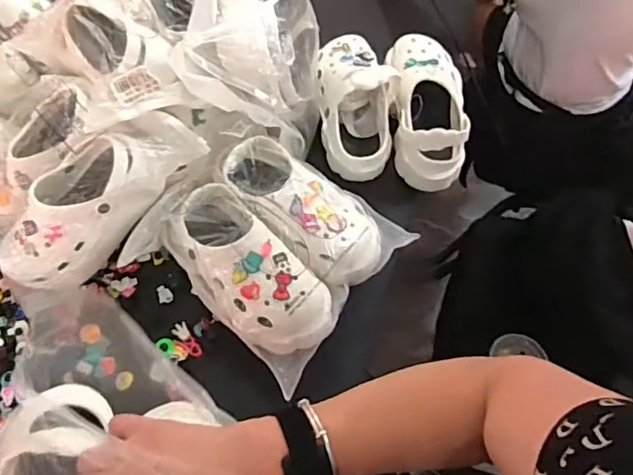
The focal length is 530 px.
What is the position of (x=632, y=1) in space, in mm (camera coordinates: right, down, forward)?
(526, -393, 921)

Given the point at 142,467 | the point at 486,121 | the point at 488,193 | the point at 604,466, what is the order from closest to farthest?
the point at 604,466 → the point at 142,467 → the point at 486,121 → the point at 488,193

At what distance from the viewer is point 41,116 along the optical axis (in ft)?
2.206

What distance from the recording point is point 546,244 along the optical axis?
104.7 centimetres

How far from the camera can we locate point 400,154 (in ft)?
2.646

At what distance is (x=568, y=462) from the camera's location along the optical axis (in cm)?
28.8

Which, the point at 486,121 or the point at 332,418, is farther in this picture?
the point at 486,121

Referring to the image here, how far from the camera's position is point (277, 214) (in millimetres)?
677

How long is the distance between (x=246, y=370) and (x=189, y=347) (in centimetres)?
8.5

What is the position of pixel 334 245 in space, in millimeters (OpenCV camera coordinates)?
(23, 11, 687)

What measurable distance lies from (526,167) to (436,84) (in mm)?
535

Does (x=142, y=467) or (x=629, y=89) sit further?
(x=629, y=89)

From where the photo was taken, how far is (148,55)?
27.18 inches

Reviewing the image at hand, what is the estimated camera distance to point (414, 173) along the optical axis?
2.614 feet

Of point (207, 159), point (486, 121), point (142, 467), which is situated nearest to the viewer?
point (142, 467)

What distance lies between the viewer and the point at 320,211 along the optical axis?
27.49 inches

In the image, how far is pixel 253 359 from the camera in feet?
2.244

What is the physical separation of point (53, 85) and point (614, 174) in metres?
1.092

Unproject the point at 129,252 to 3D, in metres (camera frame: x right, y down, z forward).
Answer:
(-0.244, 0.019, 0.681)

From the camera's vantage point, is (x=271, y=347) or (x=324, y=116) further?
(x=324, y=116)

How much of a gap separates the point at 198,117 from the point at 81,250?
0.252 meters

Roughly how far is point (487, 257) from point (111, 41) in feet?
2.754

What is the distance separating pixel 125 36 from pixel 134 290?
0.341 m
